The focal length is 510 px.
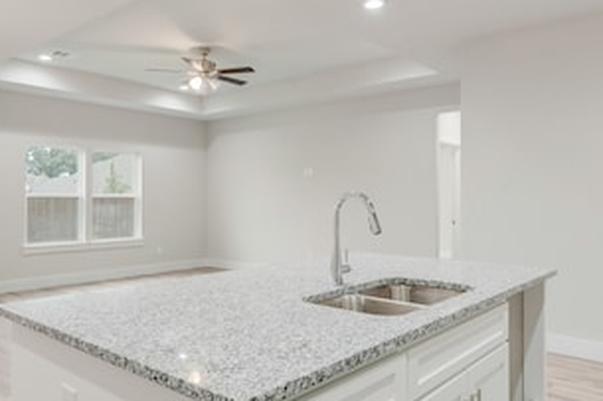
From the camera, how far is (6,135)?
20.2 feet

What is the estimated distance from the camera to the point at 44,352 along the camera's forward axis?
147cm

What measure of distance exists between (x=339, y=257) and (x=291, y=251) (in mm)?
5434

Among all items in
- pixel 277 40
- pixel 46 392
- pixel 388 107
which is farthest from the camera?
pixel 388 107

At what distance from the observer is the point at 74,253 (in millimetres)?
6855

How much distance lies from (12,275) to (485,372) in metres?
6.17

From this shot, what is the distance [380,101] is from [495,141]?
7.90 ft

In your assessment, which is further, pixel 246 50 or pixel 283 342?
pixel 246 50

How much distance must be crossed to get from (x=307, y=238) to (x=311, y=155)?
3.96 ft

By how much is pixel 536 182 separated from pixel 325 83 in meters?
3.09

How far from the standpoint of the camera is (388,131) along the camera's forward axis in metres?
6.63

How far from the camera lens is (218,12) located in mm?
4200

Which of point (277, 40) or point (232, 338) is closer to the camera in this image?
point (232, 338)

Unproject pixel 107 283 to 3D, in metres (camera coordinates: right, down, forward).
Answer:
(-2.70, 1.14, 6.82)

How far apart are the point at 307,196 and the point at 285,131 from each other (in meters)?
1.06

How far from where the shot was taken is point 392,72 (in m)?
6.01

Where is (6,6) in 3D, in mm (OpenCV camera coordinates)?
(-2190, -1435, 3583)

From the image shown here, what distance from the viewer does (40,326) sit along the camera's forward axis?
1411mm

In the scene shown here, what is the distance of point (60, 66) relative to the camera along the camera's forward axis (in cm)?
593

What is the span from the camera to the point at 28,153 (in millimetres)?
6423

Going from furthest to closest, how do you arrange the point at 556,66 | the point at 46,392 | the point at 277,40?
1. the point at 277,40
2. the point at 556,66
3. the point at 46,392

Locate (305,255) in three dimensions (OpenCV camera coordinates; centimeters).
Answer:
(2, 80, 740)
